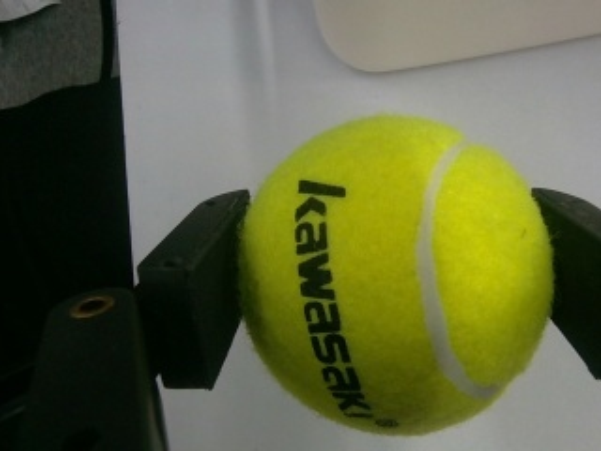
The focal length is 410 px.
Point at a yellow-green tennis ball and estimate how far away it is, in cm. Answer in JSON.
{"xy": [397, 280], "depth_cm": 6.9}
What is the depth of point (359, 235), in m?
0.071
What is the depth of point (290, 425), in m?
0.220
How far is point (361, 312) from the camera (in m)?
0.070
